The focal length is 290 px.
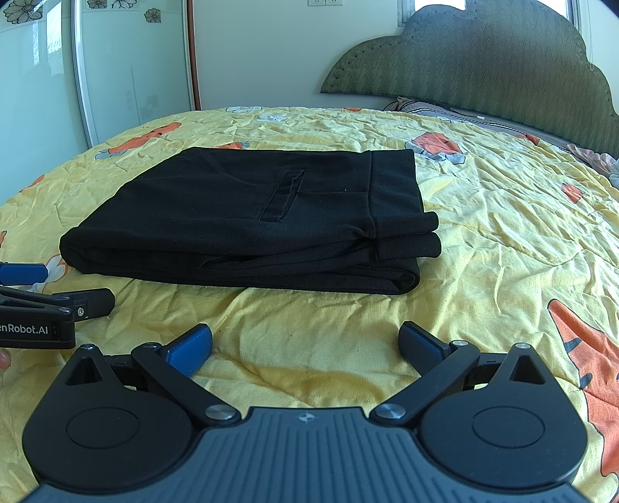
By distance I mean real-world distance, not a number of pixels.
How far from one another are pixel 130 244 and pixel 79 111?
1050 mm

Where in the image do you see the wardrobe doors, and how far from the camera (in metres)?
(132,66), 0.865 metres

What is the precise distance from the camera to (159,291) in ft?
0.550

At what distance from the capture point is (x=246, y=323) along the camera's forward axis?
149mm

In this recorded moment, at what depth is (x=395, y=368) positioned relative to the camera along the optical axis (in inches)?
4.90

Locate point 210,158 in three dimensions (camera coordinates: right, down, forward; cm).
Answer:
(-10.3, -11.0, 28.8)

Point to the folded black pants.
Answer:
[248, 217]

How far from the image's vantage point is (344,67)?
1.152 m

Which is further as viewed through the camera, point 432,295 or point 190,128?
point 190,128

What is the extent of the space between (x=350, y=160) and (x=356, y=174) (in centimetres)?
2.1

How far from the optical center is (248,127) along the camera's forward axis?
0.507 m

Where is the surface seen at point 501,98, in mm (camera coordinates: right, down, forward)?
(966, -797, 1022)

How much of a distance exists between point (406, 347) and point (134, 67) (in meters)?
1.402

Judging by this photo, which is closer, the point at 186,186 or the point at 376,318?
the point at 376,318

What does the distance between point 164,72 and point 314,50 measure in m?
0.750

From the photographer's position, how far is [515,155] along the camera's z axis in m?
0.408

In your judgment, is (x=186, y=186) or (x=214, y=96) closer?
(x=186, y=186)

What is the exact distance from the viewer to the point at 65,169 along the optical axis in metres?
0.402

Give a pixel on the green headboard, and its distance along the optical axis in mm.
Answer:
(484, 62), 940 mm

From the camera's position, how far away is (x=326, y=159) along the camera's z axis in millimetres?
249
